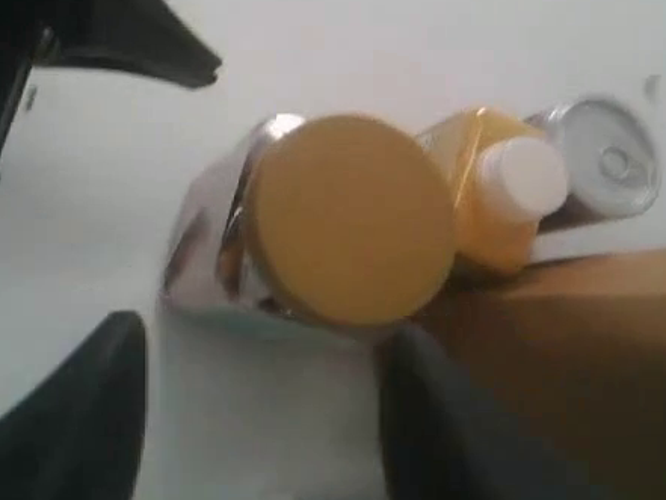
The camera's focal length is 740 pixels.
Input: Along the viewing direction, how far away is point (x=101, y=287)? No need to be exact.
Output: 42 centimeters.
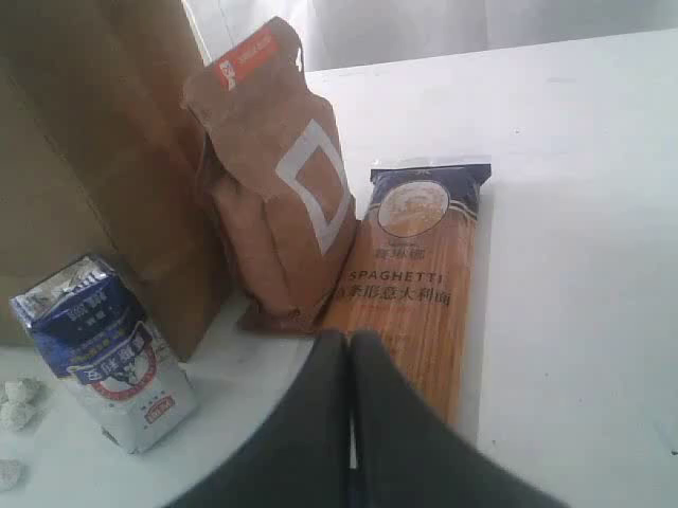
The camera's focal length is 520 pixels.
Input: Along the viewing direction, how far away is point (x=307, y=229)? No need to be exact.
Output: 32 centimeters.
